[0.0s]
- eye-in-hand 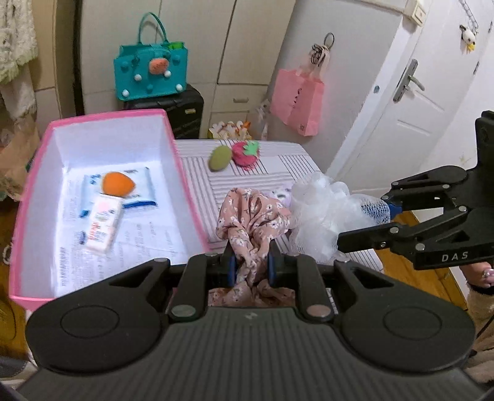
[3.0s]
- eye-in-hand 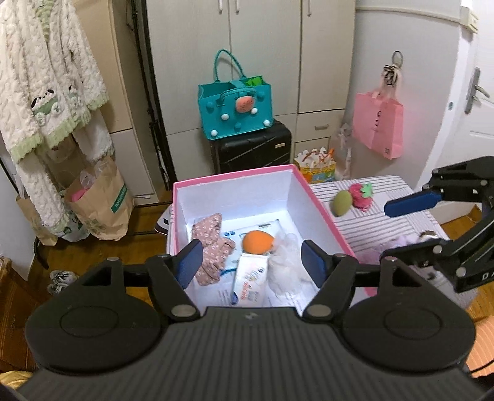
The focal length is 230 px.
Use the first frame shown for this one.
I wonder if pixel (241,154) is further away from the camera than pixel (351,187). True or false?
false

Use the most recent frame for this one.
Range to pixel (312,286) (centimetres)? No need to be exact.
32 centimeters

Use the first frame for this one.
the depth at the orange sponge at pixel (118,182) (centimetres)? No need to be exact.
29 centimeters

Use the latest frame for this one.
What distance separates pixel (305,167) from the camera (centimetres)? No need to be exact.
128 centimeters

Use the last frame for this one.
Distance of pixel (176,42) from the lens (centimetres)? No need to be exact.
75 centimeters

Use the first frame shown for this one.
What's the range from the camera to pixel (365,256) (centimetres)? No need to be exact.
37 centimeters

